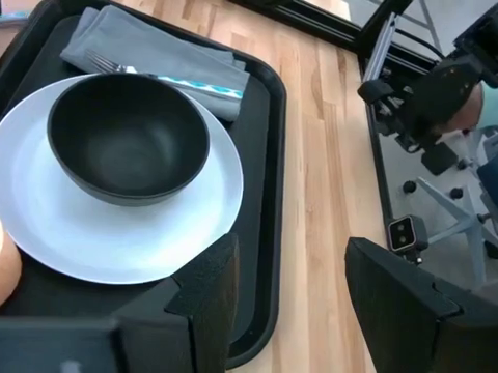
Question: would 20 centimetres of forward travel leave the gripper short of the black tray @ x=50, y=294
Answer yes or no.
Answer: no

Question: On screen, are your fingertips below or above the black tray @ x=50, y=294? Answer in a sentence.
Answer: In the picture, the fingertips are above the black tray @ x=50, y=294.

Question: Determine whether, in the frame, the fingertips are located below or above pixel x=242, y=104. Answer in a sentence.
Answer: In the frame, the fingertips are below pixel x=242, y=104.

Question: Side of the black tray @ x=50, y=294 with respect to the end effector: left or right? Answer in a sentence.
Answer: I'd say left.

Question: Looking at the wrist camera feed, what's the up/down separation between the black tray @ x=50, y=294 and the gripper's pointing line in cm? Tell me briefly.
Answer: 14.3 centimetres down.

